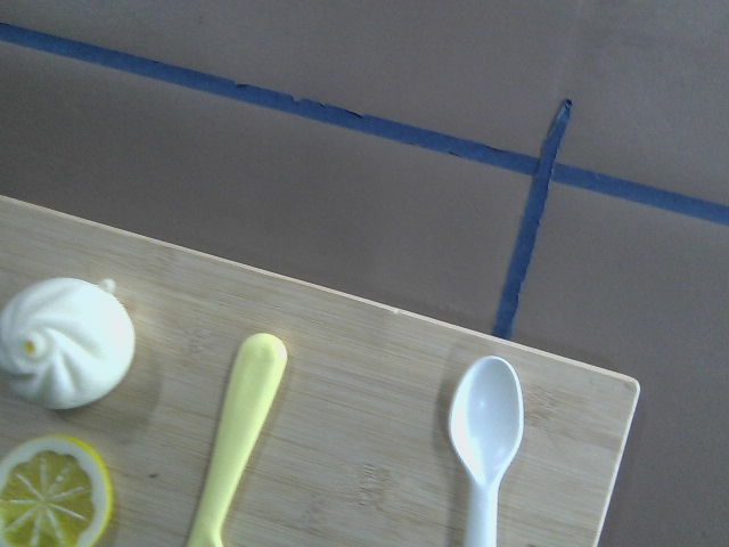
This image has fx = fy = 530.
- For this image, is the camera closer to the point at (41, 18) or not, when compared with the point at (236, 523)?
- no
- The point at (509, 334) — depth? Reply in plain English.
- 265 mm or so.
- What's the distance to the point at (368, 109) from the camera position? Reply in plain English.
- Its depth is about 276 mm.
